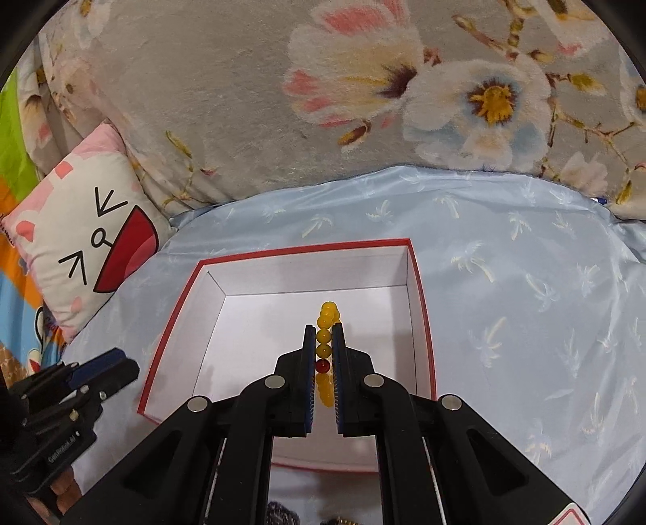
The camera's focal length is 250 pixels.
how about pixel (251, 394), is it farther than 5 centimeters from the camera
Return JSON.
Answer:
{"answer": true}
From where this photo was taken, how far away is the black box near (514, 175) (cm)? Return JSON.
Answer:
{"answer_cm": null}
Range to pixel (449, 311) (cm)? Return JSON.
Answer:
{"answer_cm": 21.9}
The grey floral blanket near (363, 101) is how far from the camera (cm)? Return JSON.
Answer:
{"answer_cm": 25.7}
